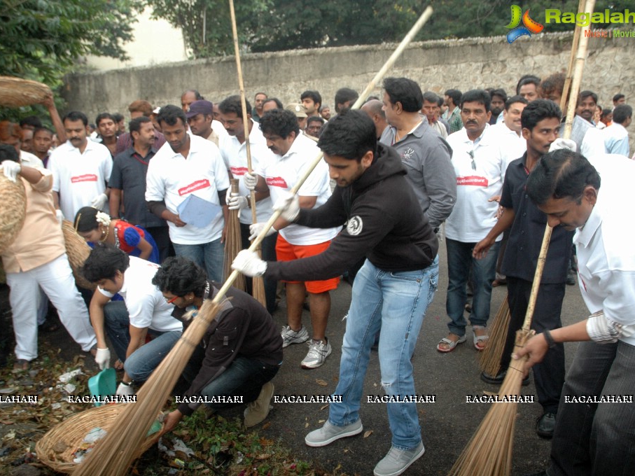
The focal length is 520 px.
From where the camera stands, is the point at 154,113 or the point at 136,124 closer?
the point at 136,124

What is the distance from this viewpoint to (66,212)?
17.7 feet

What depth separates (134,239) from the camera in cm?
455

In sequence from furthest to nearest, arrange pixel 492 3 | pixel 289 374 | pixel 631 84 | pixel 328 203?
pixel 492 3
pixel 631 84
pixel 289 374
pixel 328 203

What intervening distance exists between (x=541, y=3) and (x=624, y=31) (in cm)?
685

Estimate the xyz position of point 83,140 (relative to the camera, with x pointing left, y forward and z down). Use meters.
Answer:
(2.46, 5.42, -1.03)

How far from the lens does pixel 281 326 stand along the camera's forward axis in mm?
5049

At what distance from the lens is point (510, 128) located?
18.3ft

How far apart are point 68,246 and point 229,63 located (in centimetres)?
1021

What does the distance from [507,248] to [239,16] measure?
675 inches

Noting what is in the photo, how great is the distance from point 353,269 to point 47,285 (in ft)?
9.72

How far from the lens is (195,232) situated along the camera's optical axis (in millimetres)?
4787

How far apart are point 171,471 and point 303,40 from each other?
2081 centimetres

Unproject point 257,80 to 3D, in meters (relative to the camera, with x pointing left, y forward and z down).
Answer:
(1.60, 13.69, -4.17)

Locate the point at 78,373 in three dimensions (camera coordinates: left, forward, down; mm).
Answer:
(2067, 4447, 1169)

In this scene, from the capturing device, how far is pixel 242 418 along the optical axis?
3.74 meters

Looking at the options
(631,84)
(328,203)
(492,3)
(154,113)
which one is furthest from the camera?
(492,3)

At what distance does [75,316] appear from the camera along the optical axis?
181 inches

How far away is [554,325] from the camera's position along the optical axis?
329cm

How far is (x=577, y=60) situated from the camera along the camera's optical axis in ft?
9.51

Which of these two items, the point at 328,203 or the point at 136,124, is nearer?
the point at 328,203

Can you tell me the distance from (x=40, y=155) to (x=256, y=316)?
3.79 metres

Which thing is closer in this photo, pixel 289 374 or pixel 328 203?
pixel 328 203
